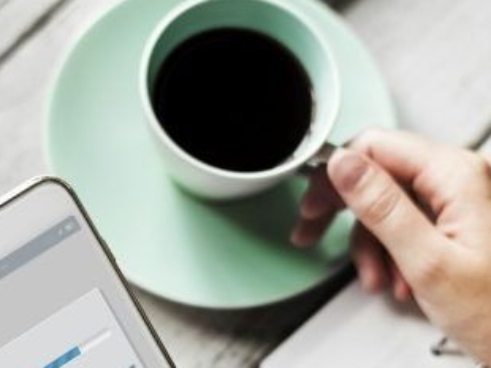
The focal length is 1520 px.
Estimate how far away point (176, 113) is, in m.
0.584
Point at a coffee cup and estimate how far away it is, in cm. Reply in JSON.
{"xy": [238, 94], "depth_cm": 59.0}
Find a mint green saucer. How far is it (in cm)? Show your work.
Pixel: (144, 191)
Opposite edges: (103, 13), (277, 299)
Span in pixels = √((277 − 103)² + (299 − 13)²) = 335 px
True span ≈ 13.3 cm
Depth = focal length × true span ÷ span in pixels = 1520 × 13.3 ÷ 335 = 60.3 cm
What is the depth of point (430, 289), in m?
0.578
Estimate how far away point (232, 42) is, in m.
0.579
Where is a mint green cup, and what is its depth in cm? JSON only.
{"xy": [268, 26], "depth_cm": 57.2}
